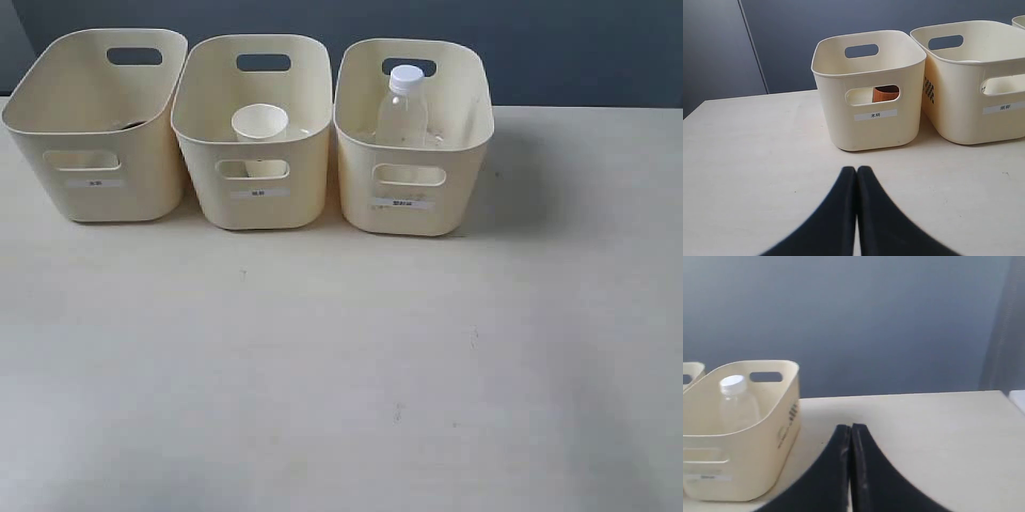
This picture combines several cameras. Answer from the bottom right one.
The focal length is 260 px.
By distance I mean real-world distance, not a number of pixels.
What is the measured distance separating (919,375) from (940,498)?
2.081 feet

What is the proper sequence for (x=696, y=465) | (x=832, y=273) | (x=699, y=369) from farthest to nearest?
(x=832, y=273) → (x=699, y=369) → (x=696, y=465)

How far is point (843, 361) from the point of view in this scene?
3.310ft

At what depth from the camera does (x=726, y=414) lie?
52.0 centimetres

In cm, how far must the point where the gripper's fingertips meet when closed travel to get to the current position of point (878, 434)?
50.7

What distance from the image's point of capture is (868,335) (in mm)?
963

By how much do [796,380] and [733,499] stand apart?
246 mm

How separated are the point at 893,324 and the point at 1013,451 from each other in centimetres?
55.5

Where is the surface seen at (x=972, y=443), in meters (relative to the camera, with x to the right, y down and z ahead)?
(0.254, 0.151, 0.565)

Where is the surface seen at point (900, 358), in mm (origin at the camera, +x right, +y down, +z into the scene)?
(181, -57, 1003)

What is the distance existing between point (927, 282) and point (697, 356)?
89.0cm

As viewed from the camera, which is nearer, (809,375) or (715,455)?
(715,455)

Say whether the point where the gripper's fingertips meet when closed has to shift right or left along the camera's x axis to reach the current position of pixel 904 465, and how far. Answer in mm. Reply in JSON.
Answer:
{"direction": "right", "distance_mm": 100}

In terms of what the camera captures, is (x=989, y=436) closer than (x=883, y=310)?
Yes

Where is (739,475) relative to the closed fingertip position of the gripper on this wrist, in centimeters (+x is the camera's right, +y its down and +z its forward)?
(-17.9, 13.1, 30.0)

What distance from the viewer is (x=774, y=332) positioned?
963 millimetres

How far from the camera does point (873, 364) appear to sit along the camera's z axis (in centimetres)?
101.4

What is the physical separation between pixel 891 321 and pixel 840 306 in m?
0.19

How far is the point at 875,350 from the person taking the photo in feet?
3.24

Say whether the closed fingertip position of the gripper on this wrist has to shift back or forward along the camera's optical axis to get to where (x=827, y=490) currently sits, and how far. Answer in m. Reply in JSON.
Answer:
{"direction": "back", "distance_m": 0.052}

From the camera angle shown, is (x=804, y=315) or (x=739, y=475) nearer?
(x=739, y=475)

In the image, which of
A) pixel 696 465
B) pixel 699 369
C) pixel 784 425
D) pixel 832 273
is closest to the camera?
pixel 696 465

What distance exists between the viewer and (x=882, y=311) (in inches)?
36.33

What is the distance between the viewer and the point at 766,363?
0.62 metres

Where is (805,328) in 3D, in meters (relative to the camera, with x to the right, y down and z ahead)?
(-0.172, -0.162, 0.953)

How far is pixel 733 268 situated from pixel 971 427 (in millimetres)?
849

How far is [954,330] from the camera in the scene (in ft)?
3.14
